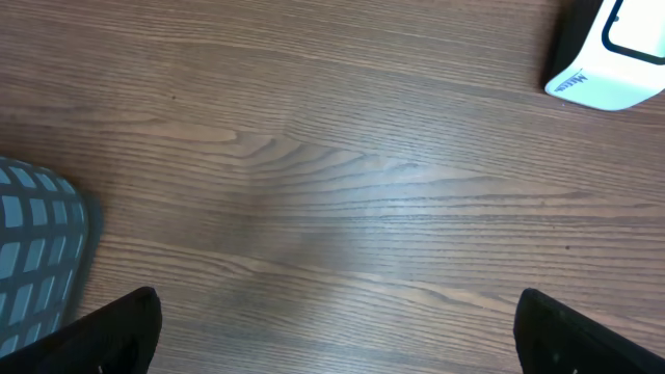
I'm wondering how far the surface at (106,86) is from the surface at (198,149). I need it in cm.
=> Approximately 11.5 cm.
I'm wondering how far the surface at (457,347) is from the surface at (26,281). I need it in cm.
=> Approximately 36.8 cm.
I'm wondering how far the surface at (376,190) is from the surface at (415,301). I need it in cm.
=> Approximately 11.9 cm.
